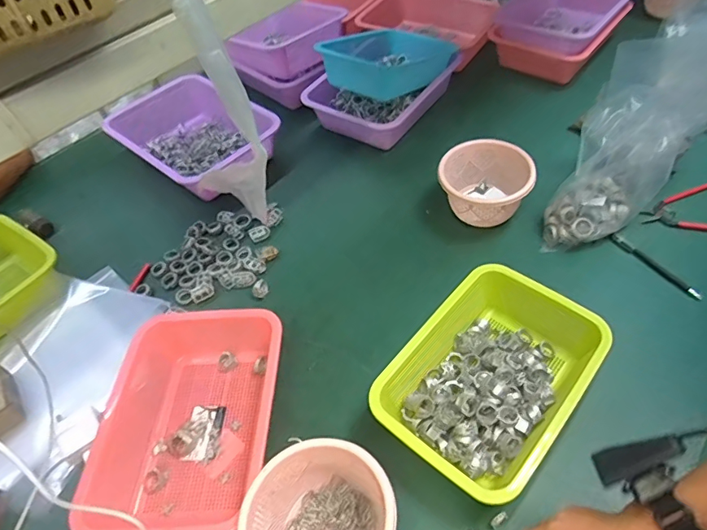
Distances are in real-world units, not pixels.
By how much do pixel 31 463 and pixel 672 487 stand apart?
27.33 inches

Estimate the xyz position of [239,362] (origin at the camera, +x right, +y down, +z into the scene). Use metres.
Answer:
(-0.154, 0.133, 0.678)

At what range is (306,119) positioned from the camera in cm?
102.0

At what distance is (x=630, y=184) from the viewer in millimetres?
733

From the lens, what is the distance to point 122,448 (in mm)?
601

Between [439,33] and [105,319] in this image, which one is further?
[439,33]

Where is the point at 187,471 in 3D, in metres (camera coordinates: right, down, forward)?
(-0.196, 0.246, 0.595)

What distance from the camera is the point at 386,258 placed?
779mm

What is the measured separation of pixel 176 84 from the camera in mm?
989

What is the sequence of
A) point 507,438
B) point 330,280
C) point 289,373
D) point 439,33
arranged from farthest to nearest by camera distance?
1. point 439,33
2. point 330,280
3. point 289,373
4. point 507,438

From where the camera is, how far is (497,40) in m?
0.972

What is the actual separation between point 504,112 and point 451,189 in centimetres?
50.5

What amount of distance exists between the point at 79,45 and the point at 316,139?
27.38 inches

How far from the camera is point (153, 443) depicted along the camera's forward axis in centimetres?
62.5

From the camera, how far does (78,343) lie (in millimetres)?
722

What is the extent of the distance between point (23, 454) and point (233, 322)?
28.8 cm

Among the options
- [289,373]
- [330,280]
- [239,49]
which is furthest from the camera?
[239,49]

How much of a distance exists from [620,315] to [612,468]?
0.364 meters

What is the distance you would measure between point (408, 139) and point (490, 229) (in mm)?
293

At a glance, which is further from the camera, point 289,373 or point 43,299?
point 43,299

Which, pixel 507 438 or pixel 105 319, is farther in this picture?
pixel 105 319

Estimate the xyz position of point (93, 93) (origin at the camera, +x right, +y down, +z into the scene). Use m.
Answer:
(-0.170, -0.113, 0.335)

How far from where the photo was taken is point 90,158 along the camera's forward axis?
1015 millimetres
